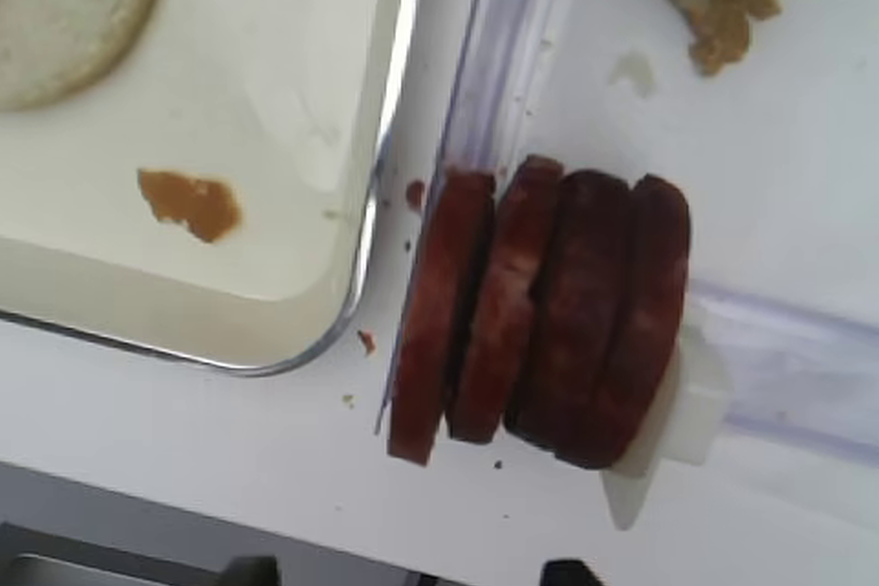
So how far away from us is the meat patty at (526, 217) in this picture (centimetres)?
16.1 centimetres
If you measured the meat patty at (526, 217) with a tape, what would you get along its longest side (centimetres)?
5.7 centimetres
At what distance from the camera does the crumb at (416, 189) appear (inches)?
8.4 inches
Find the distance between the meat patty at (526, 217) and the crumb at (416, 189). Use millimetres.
57 millimetres
